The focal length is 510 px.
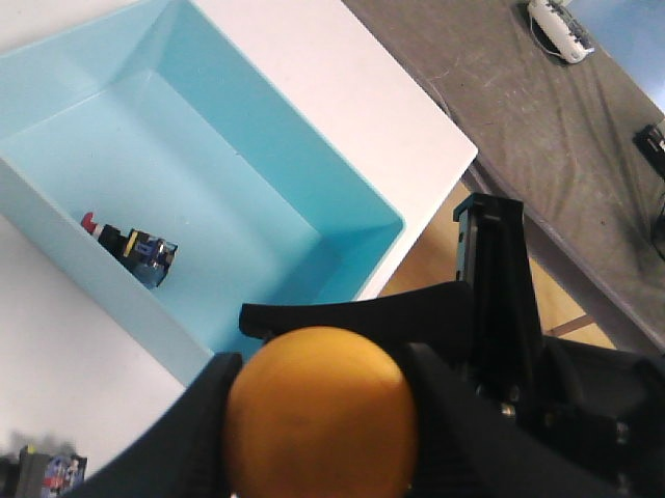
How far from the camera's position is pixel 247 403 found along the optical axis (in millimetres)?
87

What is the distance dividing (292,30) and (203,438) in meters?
0.67

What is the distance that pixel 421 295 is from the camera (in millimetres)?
171

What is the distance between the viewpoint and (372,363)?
3.64 inches

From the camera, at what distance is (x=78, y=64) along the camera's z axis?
1.435 ft

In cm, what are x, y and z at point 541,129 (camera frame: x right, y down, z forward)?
(38.0, -17.6, 93.1)

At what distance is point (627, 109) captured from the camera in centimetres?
117.0

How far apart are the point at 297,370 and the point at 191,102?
0.50 m

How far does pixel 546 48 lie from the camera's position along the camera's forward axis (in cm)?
109.0

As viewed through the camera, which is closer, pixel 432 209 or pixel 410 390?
pixel 410 390

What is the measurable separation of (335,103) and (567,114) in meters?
0.57

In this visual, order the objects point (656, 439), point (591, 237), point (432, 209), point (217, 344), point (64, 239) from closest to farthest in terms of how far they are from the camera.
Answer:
1. point (656, 439)
2. point (64, 239)
3. point (217, 344)
4. point (432, 209)
5. point (591, 237)

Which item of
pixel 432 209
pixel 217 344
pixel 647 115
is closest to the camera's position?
pixel 217 344

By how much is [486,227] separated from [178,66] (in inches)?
17.05

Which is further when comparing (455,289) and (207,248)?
(207,248)

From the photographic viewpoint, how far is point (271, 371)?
89mm

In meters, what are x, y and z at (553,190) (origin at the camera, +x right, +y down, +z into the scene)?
(0.371, -0.060, 0.862)

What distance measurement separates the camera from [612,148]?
1050mm

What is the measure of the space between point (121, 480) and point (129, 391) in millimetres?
381

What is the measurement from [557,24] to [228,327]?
95.4 cm

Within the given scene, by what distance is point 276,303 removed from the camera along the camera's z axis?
1.646 feet

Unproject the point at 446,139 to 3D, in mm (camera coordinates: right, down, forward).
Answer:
(169, -129, 761)

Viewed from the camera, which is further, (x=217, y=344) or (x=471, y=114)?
(x=471, y=114)
